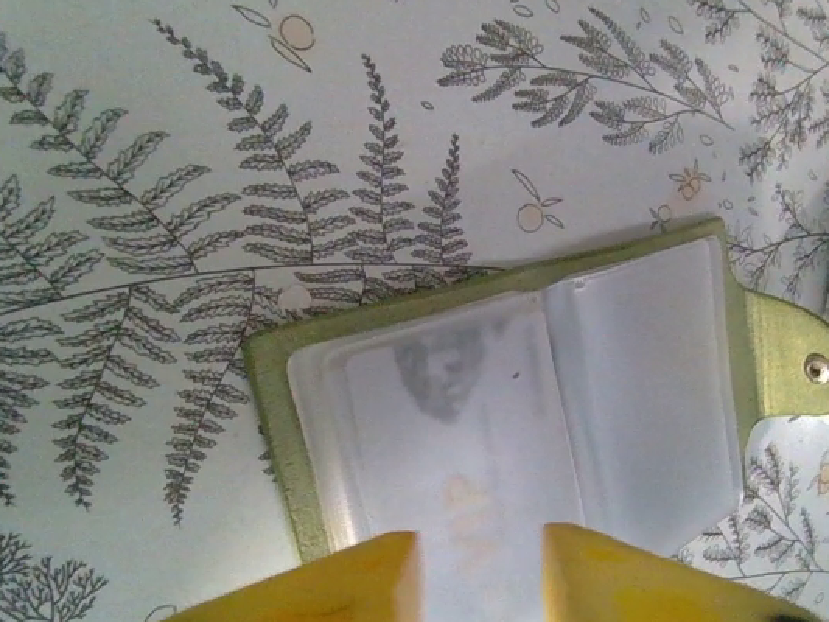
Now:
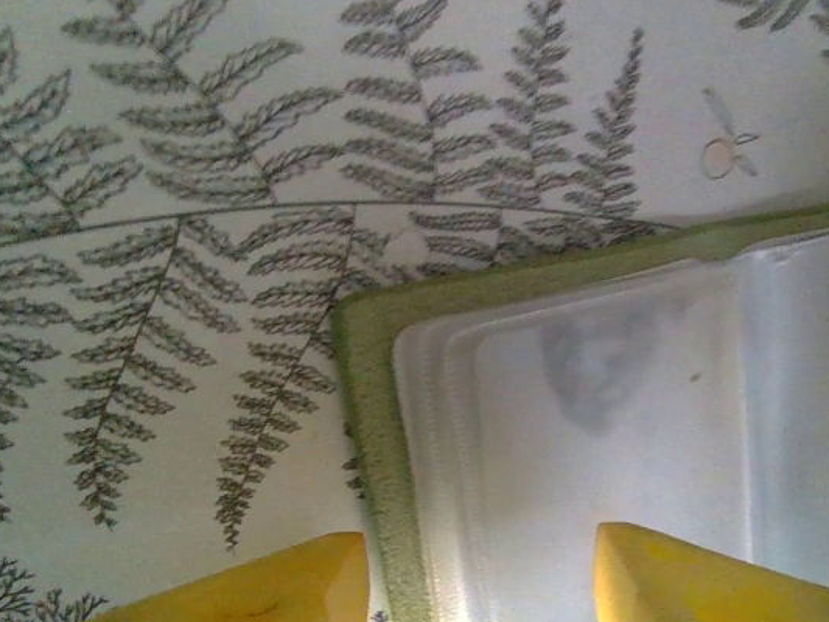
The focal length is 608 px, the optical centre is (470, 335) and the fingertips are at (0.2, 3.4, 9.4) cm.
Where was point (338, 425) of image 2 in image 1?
[253, 427]
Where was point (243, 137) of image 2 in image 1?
[172, 230]
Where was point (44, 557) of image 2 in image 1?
[39, 531]
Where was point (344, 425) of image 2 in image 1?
[258, 426]
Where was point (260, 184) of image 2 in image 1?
[185, 260]
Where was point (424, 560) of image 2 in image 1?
[325, 526]
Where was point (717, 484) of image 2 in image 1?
[547, 455]
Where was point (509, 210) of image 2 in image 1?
[369, 266]
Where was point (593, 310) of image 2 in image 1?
[432, 331]
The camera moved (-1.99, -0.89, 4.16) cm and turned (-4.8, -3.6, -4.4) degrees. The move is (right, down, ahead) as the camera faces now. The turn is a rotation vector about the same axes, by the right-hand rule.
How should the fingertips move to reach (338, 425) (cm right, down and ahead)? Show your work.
Same point in image 1: (253, 427)
Lens distortion: small
With the camera's turn undone = (253, 427) rotated by (4.8, 3.6, 4.4) degrees = (292, 359)
Disparity in y = 359 - 425 = -66 px
Pixels from centre = 359 - 335 = 24 px
Depth = (focal length × move down - pixels from centre × move ahead) / disparity = (608 × (-0.89) - 24 × 4.16) / (-66) = (-541.12 - 99.84) / (-66) = -640.96 / (-66) = 9.7 cm
Right of the camera = (x - centre x) × depth / focal length = (338 - 470) × 9.7 / 608 = -2.1 cm
Down from the camera = (y - centre y) × depth / focal length = (425 - 335) × 9.7 / 608 = 1.4 cm
Offset = (right, down, depth) - fingertips = (-2.1, 1.4, 9.7) - (0.2, 3.4, 9.4) = (-2.3, -2.0, 0.3) cm
Between the fingers? maybe
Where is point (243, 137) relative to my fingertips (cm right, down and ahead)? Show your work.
Same point in image 1: (172, 230)
Lens distortion: small
With the camera's turn undone = (172, 230) rotated by (4.8, 3.6, 4.4) degrees = (223, 159)
Disparity in y = 159 - 137 = 22 px
Pixels from centre = 159 - 335 = -176 px
Depth = (focal length × move down - pixels from centre × move ahead) / disparity = (608 × (-0.89) - (-176) × 4.16) / 22 = (-541.12 - (-732.16)) / 22 = 191.04 / 22 = 8.7 cm
Right of the camera = (x - centre x) × depth / focal length = (243 - 470) × 8.7 / 608 = -3.2 cm
Down from the camera = (y - centre y) × depth / focal length = (137 - 335) × 8.7 / 608 = -2.8 cm
Offset = (right, down, depth) - fingertips = (-3.2, -2.8, 8.7) - (0.2, 3.4, 9.4) = (-3.4, -6.2, -0.7) cm
Between the fingers? no
